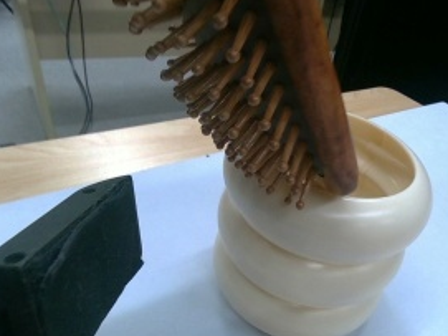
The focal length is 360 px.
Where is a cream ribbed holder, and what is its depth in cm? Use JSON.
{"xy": [308, 262], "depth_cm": 16.1}
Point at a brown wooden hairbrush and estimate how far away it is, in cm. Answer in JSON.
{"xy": [255, 75], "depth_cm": 8.9}
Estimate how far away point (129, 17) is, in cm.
121.1
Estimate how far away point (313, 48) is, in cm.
8.3
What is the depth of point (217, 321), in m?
0.199
